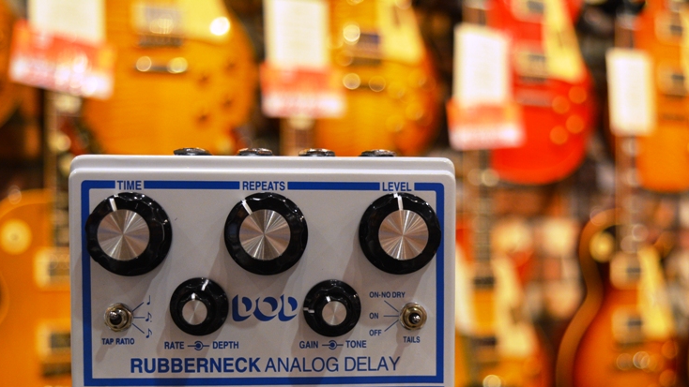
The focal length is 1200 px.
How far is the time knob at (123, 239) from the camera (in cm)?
35.8
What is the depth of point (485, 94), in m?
2.194
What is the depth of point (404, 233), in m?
0.359
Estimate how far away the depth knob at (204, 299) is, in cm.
39.1
